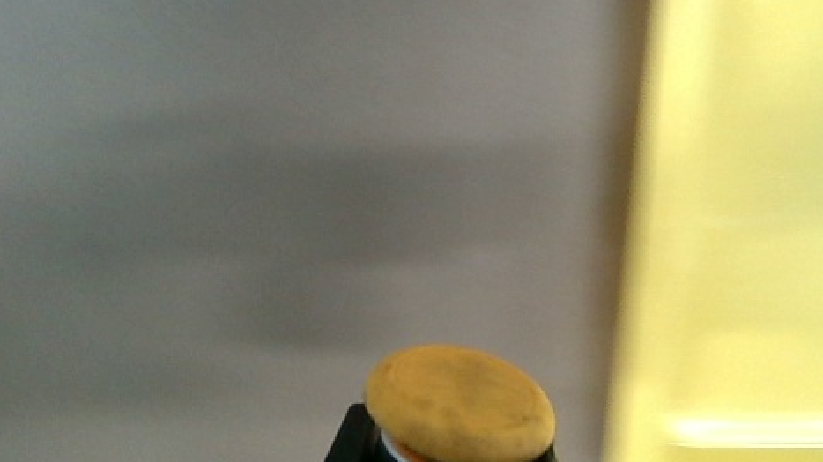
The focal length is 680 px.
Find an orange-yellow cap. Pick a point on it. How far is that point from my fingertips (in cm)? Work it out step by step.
Where the fingertips would meet: pixel (447, 438), depth ≈ 16.4 cm
Orange-yellow cap: pixel (457, 404), depth ≈ 12.7 cm
Ahead = object depth - fingertip depth = 12.7 - 16.4 = -3.7 cm
Right of the fingertips ≈ 0.4 cm
Down from the fingertips ≈ -2.0 cm
Straight-line distance = √(ahead² + right² + down²) = √((-3.7)² + 0.4² + (-2.0)²) = 4.2 cm
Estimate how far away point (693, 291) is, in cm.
25.5
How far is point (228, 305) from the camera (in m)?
0.27
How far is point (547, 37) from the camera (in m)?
0.21
